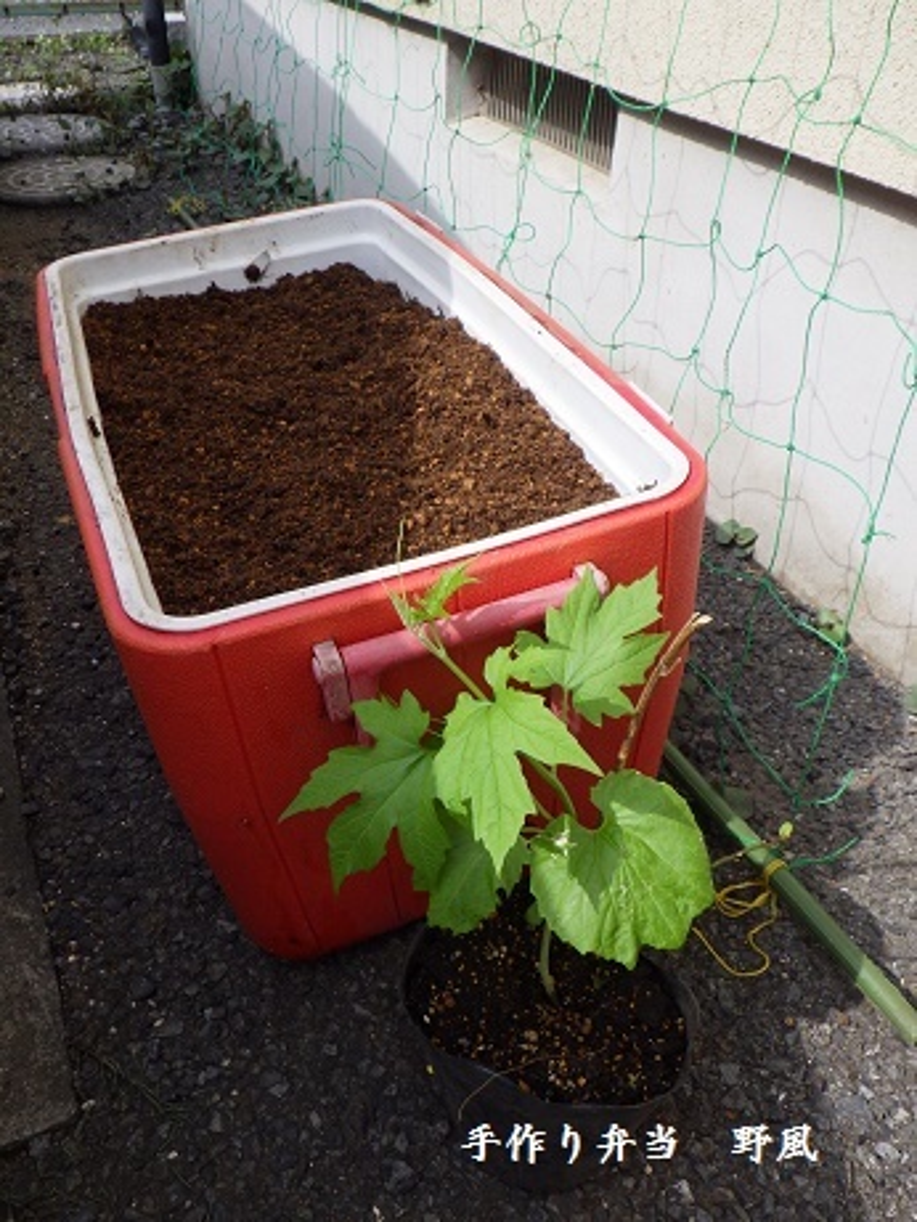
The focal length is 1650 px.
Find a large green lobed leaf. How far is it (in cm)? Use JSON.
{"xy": [624, 870], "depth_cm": 86.6}
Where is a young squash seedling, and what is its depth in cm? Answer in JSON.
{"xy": [523, 777], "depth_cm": 81.8}
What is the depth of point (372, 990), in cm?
112.6
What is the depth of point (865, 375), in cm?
126.3
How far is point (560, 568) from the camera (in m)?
0.96
